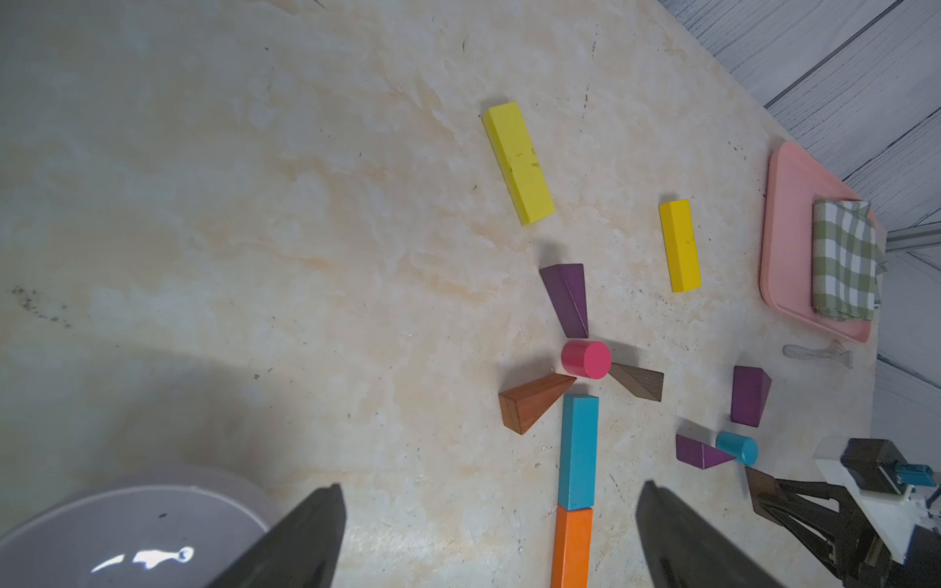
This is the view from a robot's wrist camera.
<question>Suppose the picture is drawn on a screen starting at its top row. Which shows up first, the pink cylinder seen at (x=586, y=356) or the yellow bar seen at (x=505, y=125)?
a. the pink cylinder
b. the yellow bar</question>
<answer>b.</answer>
<question>If the photo is rotated 90 degrees clockwise, which ends up farther right: the pink cylinder seen at (x=586, y=356) or the orange bar seen at (x=573, y=521)?
a. the pink cylinder
b. the orange bar</question>
<answer>a.</answer>
<question>A list of the two items meant to run from left to right was accidentally written right to left. Which item heads that mistaken list, the blue cylinder seen at (x=733, y=444) or the pink cylinder seen at (x=586, y=356)?
a. the pink cylinder
b. the blue cylinder</question>
<answer>b.</answer>
<question>If x increases rightward in the image, is the image x of the orange bar seen at (x=573, y=521) minus the image x of the blue cylinder seen at (x=733, y=444) positive or negative?
a. negative
b. positive</question>
<answer>a.</answer>
<question>Suppose a grasp at the current spot misses the pink cylinder seen at (x=586, y=356). Seen from the camera, which side of the pink cylinder seen at (x=586, y=356) did the empty grasp land on, left or right?
a. right
b. left</question>
<answer>b.</answer>
